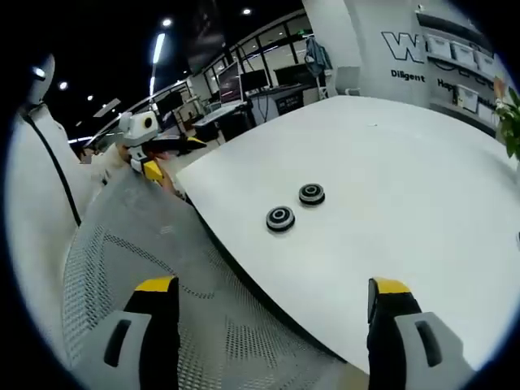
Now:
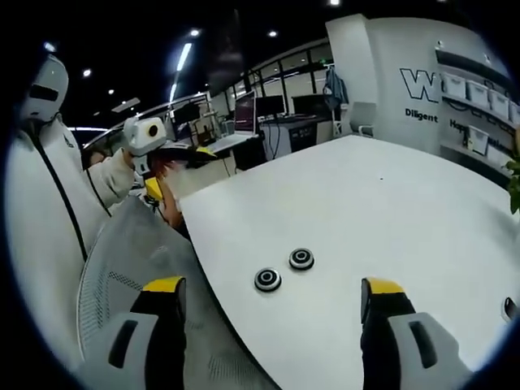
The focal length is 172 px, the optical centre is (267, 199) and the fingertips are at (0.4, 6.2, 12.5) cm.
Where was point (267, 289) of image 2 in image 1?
[280, 228]
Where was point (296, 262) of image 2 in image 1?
[306, 195]
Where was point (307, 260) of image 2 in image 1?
[317, 194]
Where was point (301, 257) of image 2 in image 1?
[311, 191]
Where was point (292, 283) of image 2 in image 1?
[304, 220]
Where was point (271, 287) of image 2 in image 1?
[284, 225]
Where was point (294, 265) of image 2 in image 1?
[305, 199]
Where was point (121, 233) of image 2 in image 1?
[118, 199]
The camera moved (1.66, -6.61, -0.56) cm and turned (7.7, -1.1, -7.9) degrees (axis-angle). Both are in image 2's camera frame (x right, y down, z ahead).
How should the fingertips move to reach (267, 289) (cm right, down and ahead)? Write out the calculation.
Match in image 1: (280, 228)
Lens distortion: too large to triangulate
Estimated depth ≈ 24.7 cm
Right of the camera ≈ 0.0 cm
Down from the camera ≈ 14.3 cm
From the fingertips = (right, down, depth) - fingertips = (0.0, 14.3, 24.7) - (0.4, 6.2, 12.5) = (-0.4, 8.1, 12.2) cm
Between the fingers? no
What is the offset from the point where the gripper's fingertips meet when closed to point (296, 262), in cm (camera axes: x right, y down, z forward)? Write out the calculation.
Match in image 1: (306, 195)
Lens distortion: too large to triangulate
Estimated depth ≈ 27.8 cm
Right of the camera ≈ 4.8 cm
Down from the camera ≈ 10.6 cm
From the fingertips = (right, down, depth) - fingertips = (4.8, 10.6, 27.8) - (0.4, 6.2, 12.5) = (4.4, 4.4, 15.3) cm
Between the fingers? no
